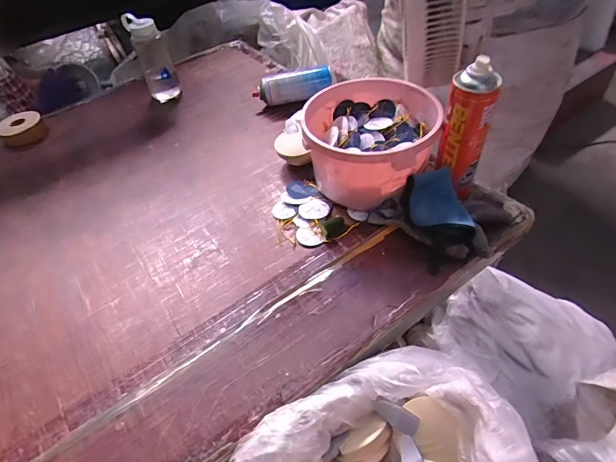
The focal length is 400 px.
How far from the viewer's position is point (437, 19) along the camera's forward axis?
2.437 ft

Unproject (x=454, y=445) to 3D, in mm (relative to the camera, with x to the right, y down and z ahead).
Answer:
(169, 247, 458)

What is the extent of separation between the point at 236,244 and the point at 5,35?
1.419 metres

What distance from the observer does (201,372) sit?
51.7 centimetres

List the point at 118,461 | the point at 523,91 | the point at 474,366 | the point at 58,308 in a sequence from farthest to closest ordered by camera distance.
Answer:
the point at 523,91 → the point at 474,366 → the point at 58,308 → the point at 118,461

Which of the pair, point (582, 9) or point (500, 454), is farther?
point (582, 9)

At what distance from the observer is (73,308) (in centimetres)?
60.2

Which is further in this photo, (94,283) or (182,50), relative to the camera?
(182,50)

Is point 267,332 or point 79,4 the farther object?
point 79,4

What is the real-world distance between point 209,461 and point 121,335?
222mm

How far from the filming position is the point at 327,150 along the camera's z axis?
605 millimetres

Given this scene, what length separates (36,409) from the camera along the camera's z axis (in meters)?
0.506

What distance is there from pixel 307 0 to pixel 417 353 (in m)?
1.758

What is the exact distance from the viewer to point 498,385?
85.2cm

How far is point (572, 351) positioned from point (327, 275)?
0.587 m

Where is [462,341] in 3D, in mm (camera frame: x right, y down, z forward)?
(358, 257, 923)

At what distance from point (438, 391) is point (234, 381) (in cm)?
25.1

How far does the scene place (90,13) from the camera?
65.89 inches

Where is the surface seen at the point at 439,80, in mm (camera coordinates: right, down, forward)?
(253, -289, 766)

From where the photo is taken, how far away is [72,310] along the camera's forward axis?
1.973 ft

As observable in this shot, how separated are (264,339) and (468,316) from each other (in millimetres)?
576

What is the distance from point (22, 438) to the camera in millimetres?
483

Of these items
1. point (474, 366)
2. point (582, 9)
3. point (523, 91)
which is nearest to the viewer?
point (474, 366)
